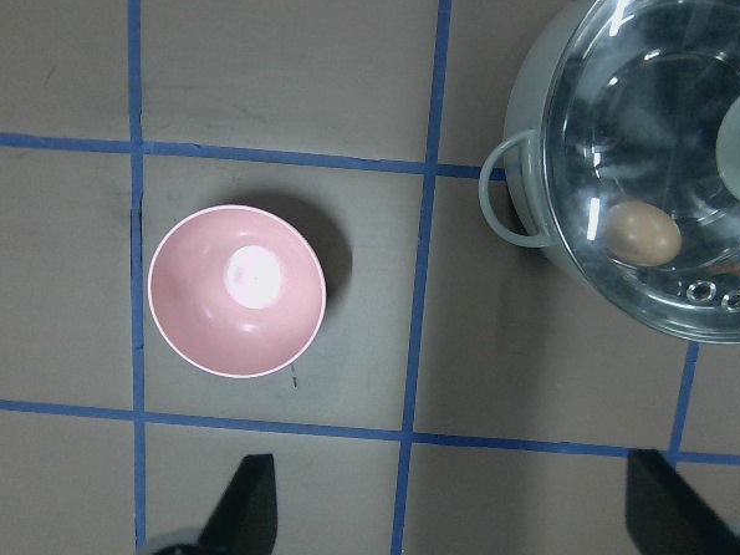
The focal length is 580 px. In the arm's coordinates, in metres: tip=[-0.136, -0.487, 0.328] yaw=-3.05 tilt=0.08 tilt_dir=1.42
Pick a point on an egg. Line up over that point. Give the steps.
Egg: at (642, 237)
Going straight down, the gripper lands at: (423, 255)
Error right in the picture ≈ 0.150 m
Error up in the picture ≈ 0.026 m
Picture right, in the arm's axes = (cos(yaw), sin(yaw)) = (cos(-3.05), sin(-3.05)) = (-0.996, -0.091)
Picture up, in the arm's axes = (-sin(yaw), cos(yaw)) = (0.091, -0.996)
Move = error right · picture right + error up · picture up = 0.150 · (-0.996, -0.091) + 0.026 · (0.091, -0.996) = (-0.147, -0.040) m
Target = tip + move = (-0.136, -0.487) + (-0.147, -0.040) = (-0.283, -0.527) m
Distance to move = √((-0.147)² + (-0.040)²) = 0.152 m
Lined up to begin with (within 0.02 m)? 0.152 ≥ 0.02, so no
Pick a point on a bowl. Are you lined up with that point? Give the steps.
Bowl: at (236, 286)
Going straight down, the gripper lands at: (423, 255)
Error right in the picture ≈ -0.157 m
Error up in the picture ≈ -0.025 m
Picture right, in the arm's axes = (cos(yaw), sin(yaw)) = (cos(-3.05), sin(-3.05)) = (-0.996, -0.091)
Picture up, in the arm's axes = (-sin(yaw), cos(yaw)) = (0.091, -0.996)
Move = error right · picture right + error up · picture up = -0.157 · (-0.996, -0.091) + (-0.025) · (0.091, -0.996) = (0.154, 0.039) m
Target = tip + move = (-0.136, -0.487) + (0.154, 0.039) = (0.018, -0.448) m
Distance to move = √(0.154² + 0.039²) = 0.159 m
Lined up (within 0.02 m)? 0.159 ≥ 0.02, so no
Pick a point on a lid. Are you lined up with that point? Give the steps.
Lid: at (664, 64)
Going straight down, the gripper lands at: (423, 255)
Error right in the picture ≈ 0.165 m
Error up in the picture ≈ 0.146 m
Picture right, in the arm's axes = (cos(yaw), sin(yaw)) = (cos(-3.05), sin(-3.05)) = (-0.996, -0.091)
Picture up, in the arm's axes = (-sin(yaw), cos(yaw)) = (0.091, -0.996)
Move = error right · picture right + error up · picture up = 0.165 · (-0.996, -0.091) + 0.146 · (0.091, -0.996) = (-0.151, -0.160) m
Target = tip + move = (-0.136, -0.487) + (-0.151, -0.160) = (-0.287, -0.647) m
Distance to move = √((-0.151)² + (-0.160)²) = 0.220 m
Lined up (within 0.02 m)? 0.220 ≥ 0.02, so no
